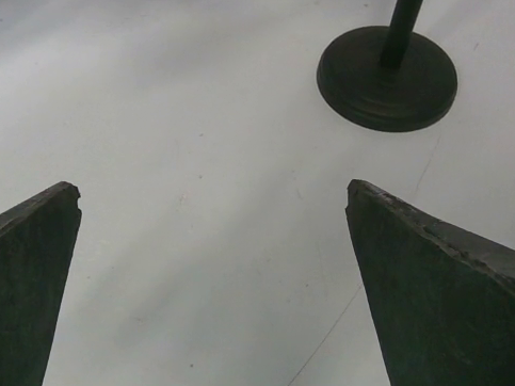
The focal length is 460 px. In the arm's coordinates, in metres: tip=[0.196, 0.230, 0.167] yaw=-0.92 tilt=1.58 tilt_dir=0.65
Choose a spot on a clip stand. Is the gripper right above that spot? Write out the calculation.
Clip stand: at (387, 77)
Where the gripper would land: (238, 337)
Gap right in the image ≈ 0.124 m
Gap up in the image ≈ 0.187 m
Image right, in the arm's axes = (cos(yaw), sin(yaw)) = (cos(-0.92), sin(-0.92)) = (0.606, -0.796)
Image up, in the arm's axes = (-sin(yaw), cos(yaw)) = (0.796, 0.606)
Move = gap right × image right + gap up × image up = 0.124 × (0.606, -0.796) + 0.187 × (0.796, 0.606) = (0.224, 0.015) m
Goal = tip + move = (0.196, 0.230) + (0.224, 0.015) = (0.420, 0.245) m
Length of the move = √(0.224² + 0.015²) = 0.225 m
Lined up (within 0.02 m)? 0.225 ≥ 0.02, so no
